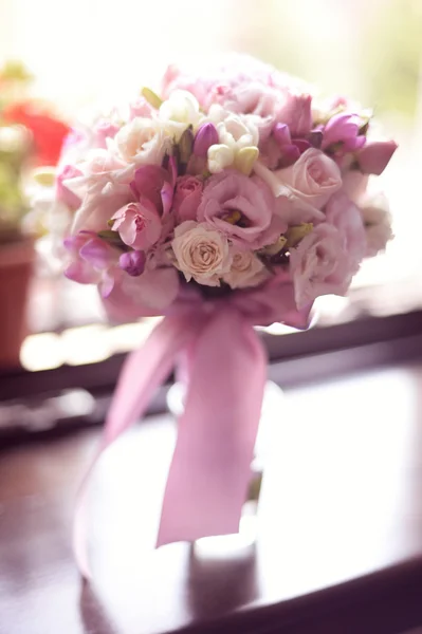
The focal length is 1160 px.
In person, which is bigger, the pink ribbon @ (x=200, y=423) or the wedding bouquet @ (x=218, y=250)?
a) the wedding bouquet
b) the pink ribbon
a
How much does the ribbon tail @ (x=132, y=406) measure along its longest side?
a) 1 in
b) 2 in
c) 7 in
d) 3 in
c
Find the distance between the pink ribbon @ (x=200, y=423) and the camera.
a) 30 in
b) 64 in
a
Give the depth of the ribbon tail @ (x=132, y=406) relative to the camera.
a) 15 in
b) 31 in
b
